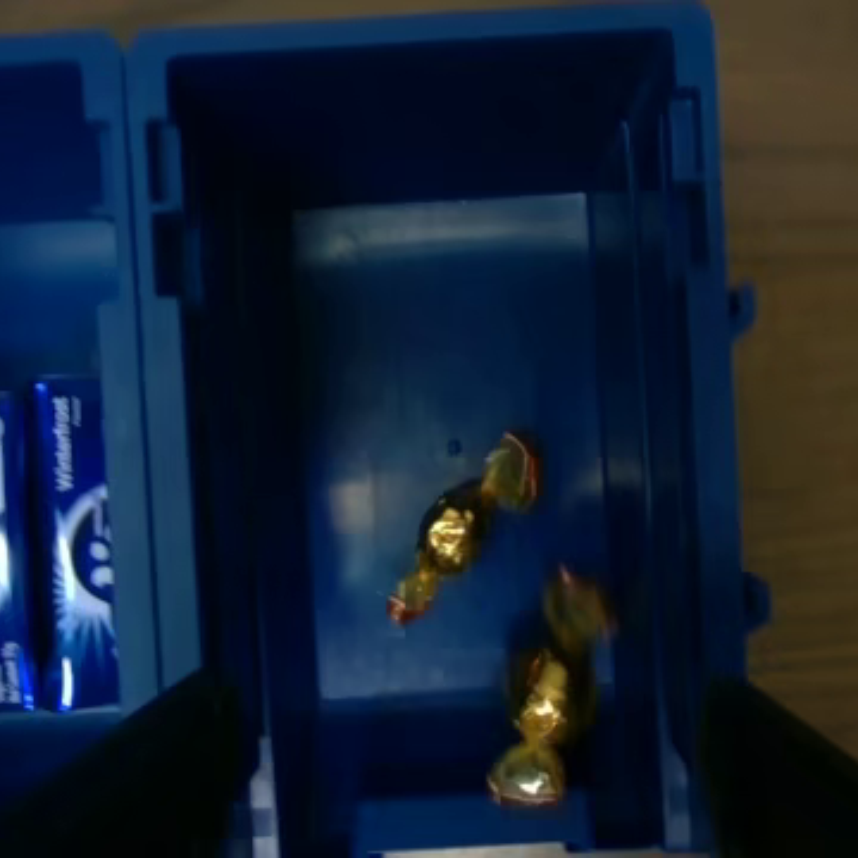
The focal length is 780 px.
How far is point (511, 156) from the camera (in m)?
0.18
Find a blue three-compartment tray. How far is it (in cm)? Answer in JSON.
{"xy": [351, 227], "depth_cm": 20.9}
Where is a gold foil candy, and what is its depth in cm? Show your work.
Position in the image: (525, 782)
Edge pixels: (489, 774), (563, 774)
Size in pixels = 563 − 489 = 74 px
True size ≈ 1.8 cm
Distance = focal length × true size / size in pixels = 780 × 1.8 / 74 = 19.0 cm
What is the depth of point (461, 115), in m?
0.16
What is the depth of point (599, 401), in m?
0.21
